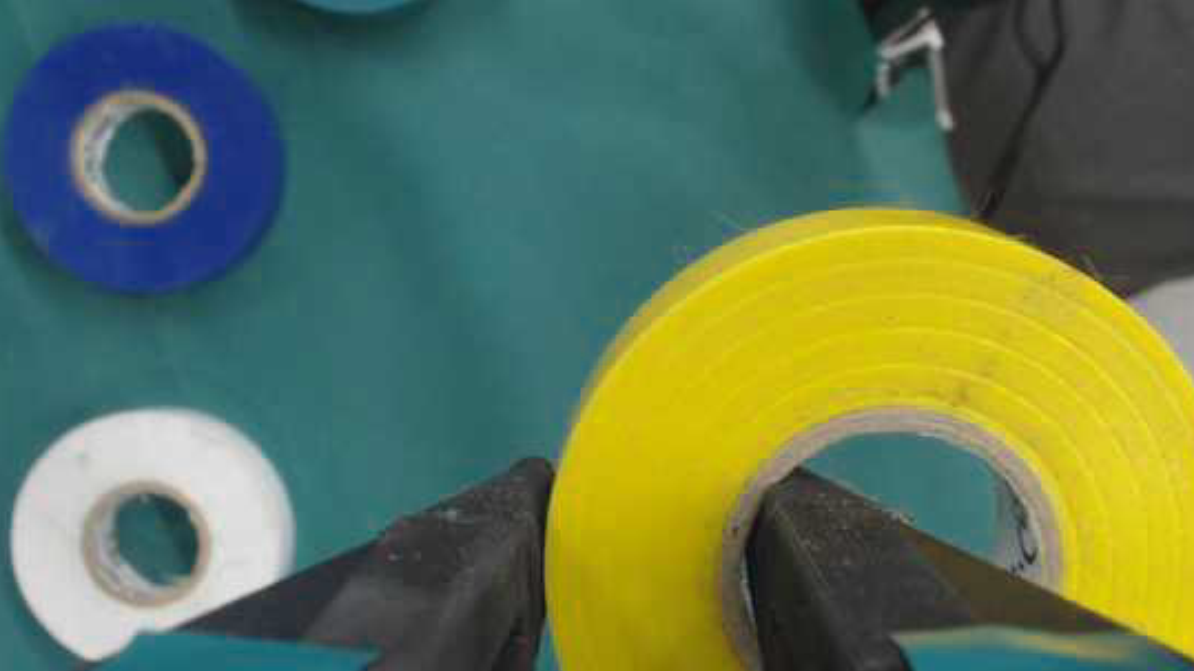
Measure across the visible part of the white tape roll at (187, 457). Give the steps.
Real size ≈ 8.0 cm
Opposite edges: (15, 574), (269, 464)
Size in the image = √((269 − 15)² + (574 − 464)²) = 277 px
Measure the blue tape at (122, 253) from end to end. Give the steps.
Real size ≈ 7.8 cm
Opposite edges: (28, 75), (251, 243)
Size in the image = √((251 − 28)² + (243 − 75)²) = 279 px
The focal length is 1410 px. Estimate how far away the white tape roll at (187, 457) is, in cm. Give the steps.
Distance from the camera = focal length × real size ÷ size in the image = 1410 × 8.0 ÷ 277 = 40.7 cm
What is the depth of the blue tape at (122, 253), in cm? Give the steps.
Distance from the camera = focal length × real size ÷ size in the image = 1410 × 7.8 ÷ 279 = 39.4 cm
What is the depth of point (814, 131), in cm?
42.5
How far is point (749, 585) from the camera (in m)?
0.14
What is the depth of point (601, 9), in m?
0.42
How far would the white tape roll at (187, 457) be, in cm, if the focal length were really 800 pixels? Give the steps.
Distance from the camera = focal length × real size ÷ size in the image = 800 × 8.0 ÷ 277 = 23.1 cm
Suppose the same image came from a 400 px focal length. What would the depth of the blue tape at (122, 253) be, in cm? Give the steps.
Distance from the camera = focal length × real size ÷ size in the image = 400 × 7.8 ÷ 279 = 11.2 cm
